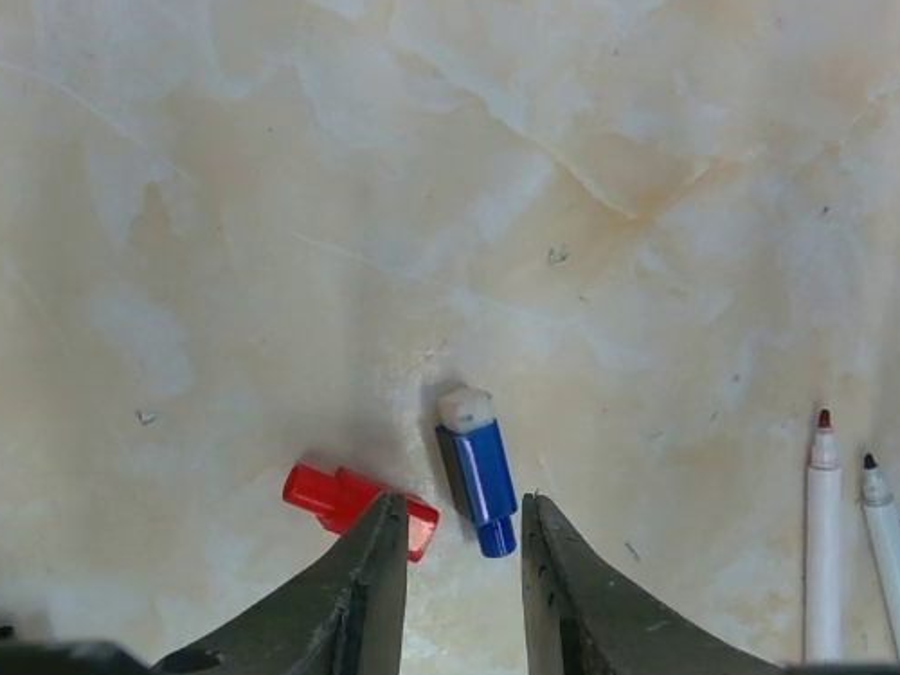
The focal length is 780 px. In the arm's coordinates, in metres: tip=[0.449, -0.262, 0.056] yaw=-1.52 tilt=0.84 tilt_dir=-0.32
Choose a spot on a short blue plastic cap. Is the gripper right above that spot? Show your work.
Short blue plastic cap: pixel (477, 477)
Where the gripper would land: (404, 480)
Gap right in the picture ≈ 0.014 m
Gap up in the picture ≈ 0.001 m
Picture right, in the arm's axes = (cos(yaw), sin(yaw)) = (cos(-1.52), sin(-1.52)) = (0.051, -0.999)
Picture up, in the arm's axes = (-sin(yaw), cos(yaw)) = (0.999, 0.051)
Move = gap right × picture right + gap up × picture up = 0.014 × (0.051, -0.999) + 0.001 × (0.999, 0.051) = (0.002, -0.014) m
Goal = tip + move = (0.449, -0.262) + (0.002, -0.014) = (0.451, -0.276) m
Length of the move = √(0.002² + (-0.014)²) = 0.014 m
Lined up (within 0.02 m)? 0.014 < 0.02, so yes
